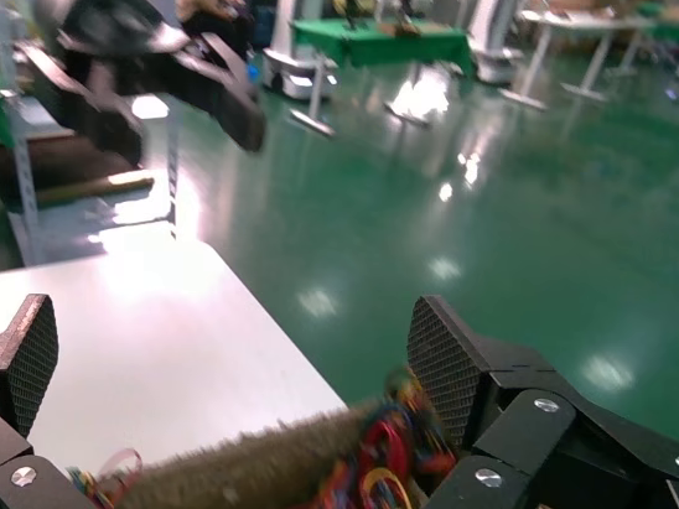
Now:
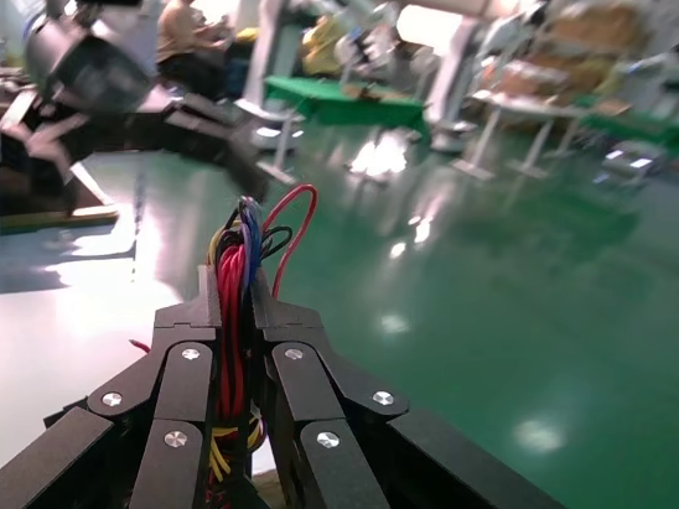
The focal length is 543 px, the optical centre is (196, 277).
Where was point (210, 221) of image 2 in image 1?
[247, 178]
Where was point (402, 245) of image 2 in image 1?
[450, 186]
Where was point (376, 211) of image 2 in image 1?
[420, 152]
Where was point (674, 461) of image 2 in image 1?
out of view
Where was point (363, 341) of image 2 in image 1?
[412, 289]
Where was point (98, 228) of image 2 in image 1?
[134, 194]
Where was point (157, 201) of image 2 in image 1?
[192, 162]
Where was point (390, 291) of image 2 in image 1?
[440, 235]
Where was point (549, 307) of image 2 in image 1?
[615, 238]
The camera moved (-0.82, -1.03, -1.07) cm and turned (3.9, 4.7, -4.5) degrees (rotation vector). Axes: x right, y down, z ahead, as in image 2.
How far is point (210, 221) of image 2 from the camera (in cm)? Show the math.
Match in image 1: (247, 178)
Lens distortion: small
Without the rotation = (247, 178) rotated by (-3.9, -4.7, 4.5) degrees = (208, 219)
Shift in x = 208 − 210 = -2 px, too small to triangulate
Depth ≈ 325.9 cm
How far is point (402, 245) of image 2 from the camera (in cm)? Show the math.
Match in image 1: (450, 186)
Lens distortion: small
Without the rotation = (450, 186) rotated by (-3.9, -4.7, 4.5) degrees = (401, 244)
Shift in x = 401 − 402 = -1 px, too small to triangulate
Depth ≈ 331.7 cm
